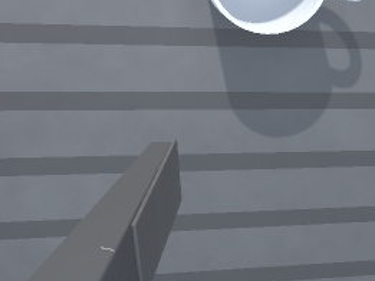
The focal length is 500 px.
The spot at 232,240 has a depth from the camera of 46.5 cm.
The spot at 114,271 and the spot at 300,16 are 29.6 cm apart.
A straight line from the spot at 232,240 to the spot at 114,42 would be 20.0 cm long.
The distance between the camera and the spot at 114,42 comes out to 41.5 cm.
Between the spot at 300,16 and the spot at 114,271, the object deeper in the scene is the spot at 300,16.
